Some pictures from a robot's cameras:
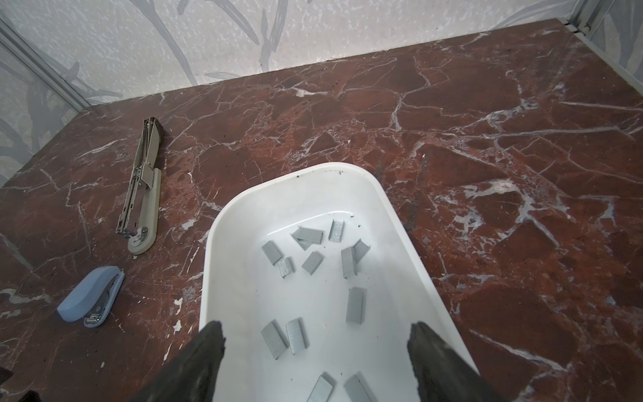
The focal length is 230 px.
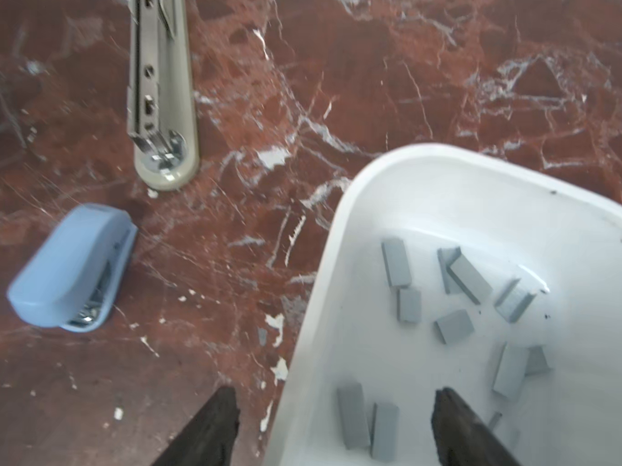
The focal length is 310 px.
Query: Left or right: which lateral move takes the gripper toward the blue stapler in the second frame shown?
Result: left
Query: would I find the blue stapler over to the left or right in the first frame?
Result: left
